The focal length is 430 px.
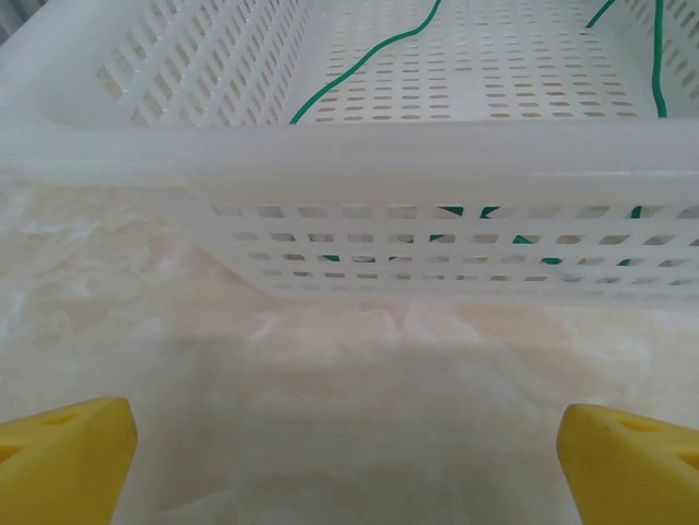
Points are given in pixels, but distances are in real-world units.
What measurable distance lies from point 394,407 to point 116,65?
13.6 cm

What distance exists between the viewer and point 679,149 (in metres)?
0.06

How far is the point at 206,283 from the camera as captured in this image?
187 millimetres

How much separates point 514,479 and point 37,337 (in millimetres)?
191

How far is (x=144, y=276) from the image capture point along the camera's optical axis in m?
0.19

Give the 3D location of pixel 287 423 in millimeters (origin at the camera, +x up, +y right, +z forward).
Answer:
(-54, -19, 148)

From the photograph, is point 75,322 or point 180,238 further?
point 180,238

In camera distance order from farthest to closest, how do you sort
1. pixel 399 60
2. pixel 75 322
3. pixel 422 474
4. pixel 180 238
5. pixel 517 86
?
pixel 399 60 → pixel 517 86 → pixel 180 238 → pixel 75 322 → pixel 422 474

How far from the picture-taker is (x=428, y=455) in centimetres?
13.7

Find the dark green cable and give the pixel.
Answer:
(360, 61)

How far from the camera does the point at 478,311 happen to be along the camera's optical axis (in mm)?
167

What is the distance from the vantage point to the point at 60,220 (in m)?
0.22

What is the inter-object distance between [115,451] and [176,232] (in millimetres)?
135

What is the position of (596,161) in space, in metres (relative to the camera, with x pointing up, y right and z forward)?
(0.015, 0.037, 0.062)

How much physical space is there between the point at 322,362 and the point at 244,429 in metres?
0.04

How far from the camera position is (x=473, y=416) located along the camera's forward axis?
143 millimetres

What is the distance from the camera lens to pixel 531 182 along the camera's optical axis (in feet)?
0.21
